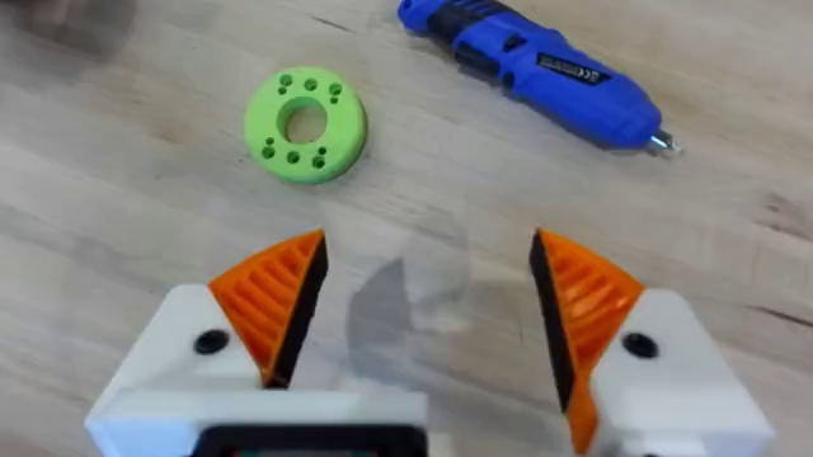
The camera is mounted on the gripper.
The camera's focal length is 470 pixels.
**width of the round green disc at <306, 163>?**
9.2 cm

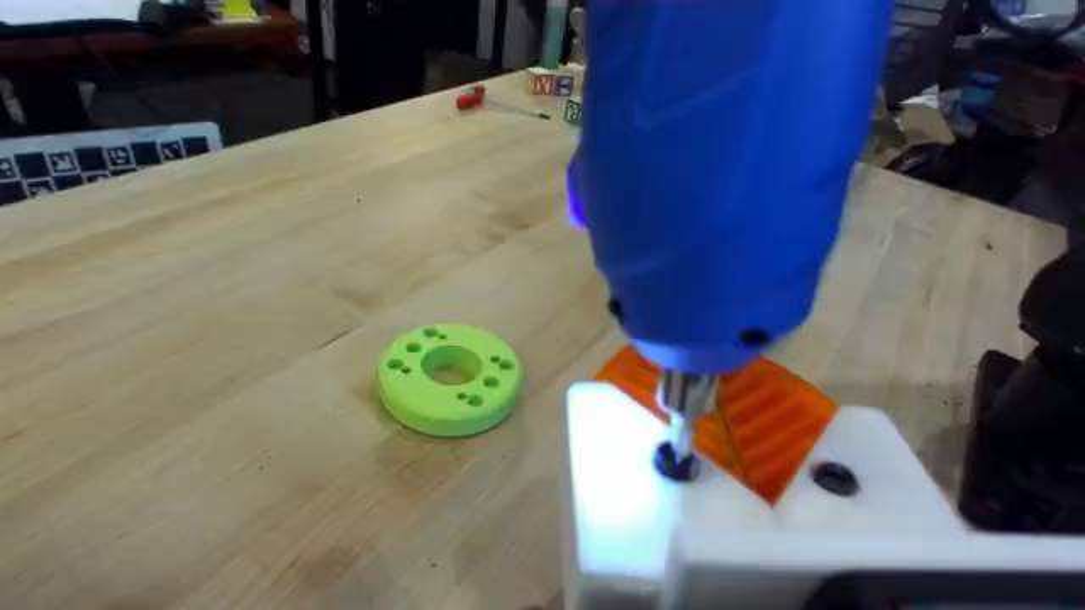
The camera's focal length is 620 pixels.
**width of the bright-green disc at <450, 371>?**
8.6 cm

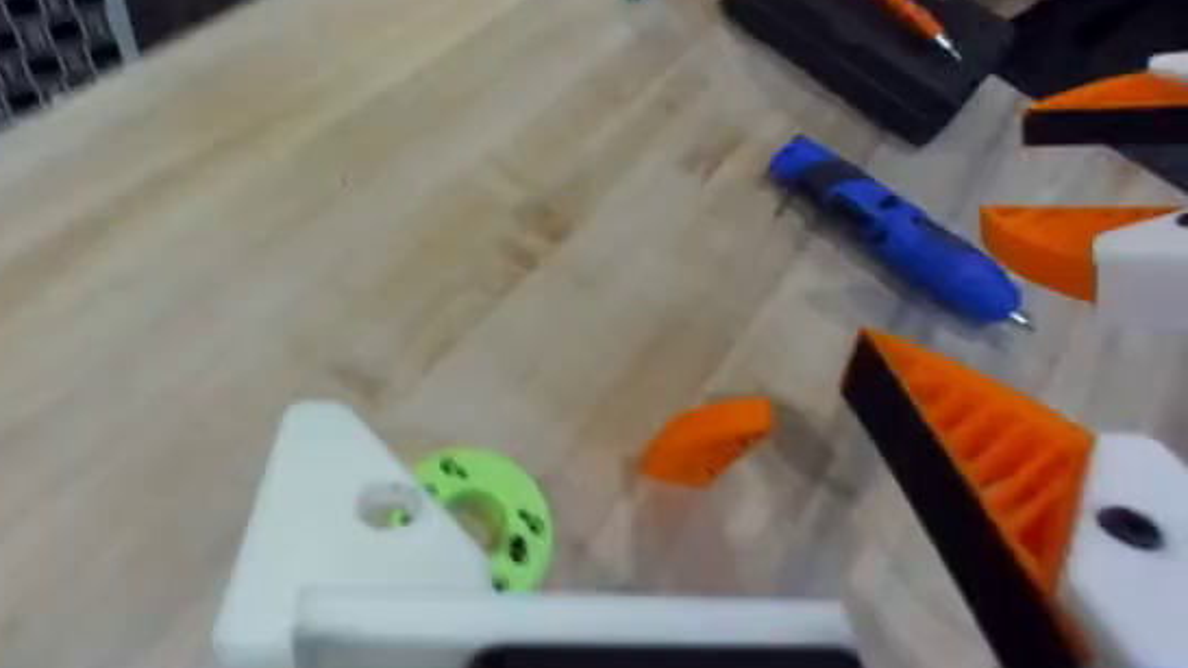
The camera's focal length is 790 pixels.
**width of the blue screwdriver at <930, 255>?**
4.6 cm

